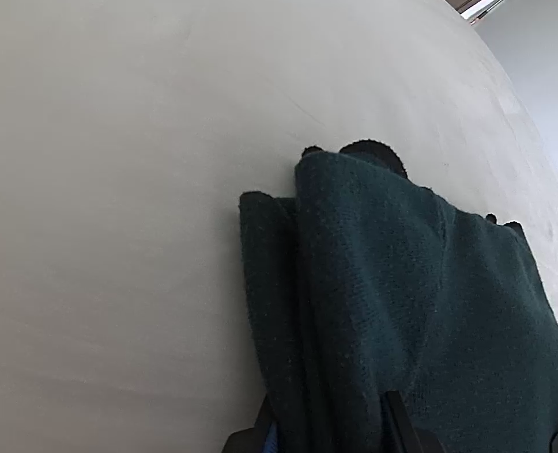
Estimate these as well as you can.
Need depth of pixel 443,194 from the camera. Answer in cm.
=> 26.4
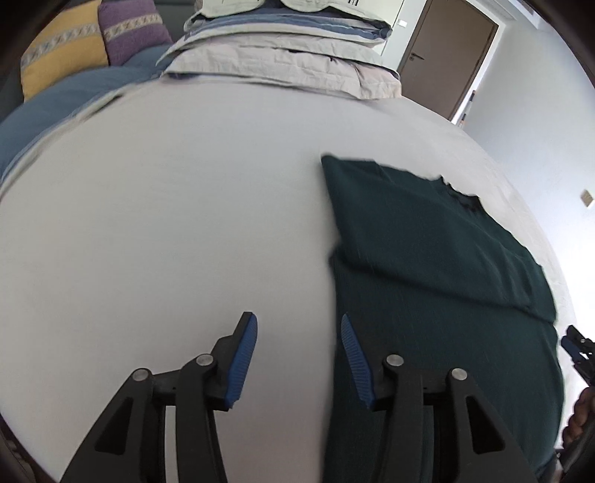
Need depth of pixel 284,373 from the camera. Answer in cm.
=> 12.6
